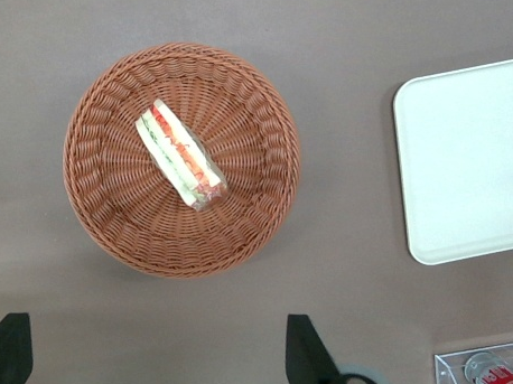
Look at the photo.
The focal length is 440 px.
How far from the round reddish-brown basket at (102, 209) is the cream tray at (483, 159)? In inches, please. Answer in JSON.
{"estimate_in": 20.8}
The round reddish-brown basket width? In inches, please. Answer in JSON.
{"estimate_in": 11.5}
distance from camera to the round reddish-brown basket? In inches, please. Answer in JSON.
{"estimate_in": 22.6}
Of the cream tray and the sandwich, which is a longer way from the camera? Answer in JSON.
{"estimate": "cream tray"}
